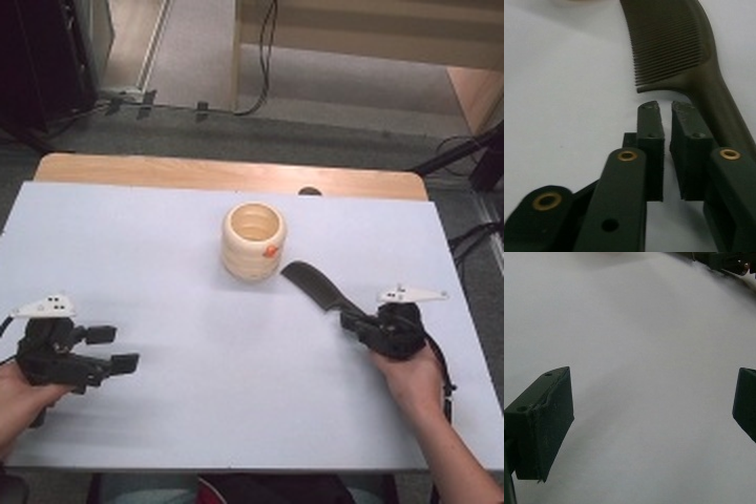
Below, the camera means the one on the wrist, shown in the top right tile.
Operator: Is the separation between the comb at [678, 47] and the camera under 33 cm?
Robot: Yes
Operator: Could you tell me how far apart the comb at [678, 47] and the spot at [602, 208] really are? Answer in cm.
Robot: Just about 10.9 cm.
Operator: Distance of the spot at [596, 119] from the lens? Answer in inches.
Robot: 5.2 in from the camera.
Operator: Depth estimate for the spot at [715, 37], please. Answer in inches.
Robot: Estimated at 5.5 in.
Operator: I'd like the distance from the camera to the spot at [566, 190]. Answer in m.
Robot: The depth is 0.064 m.
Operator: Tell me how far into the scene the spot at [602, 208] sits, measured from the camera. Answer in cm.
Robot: 5.4 cm or so.
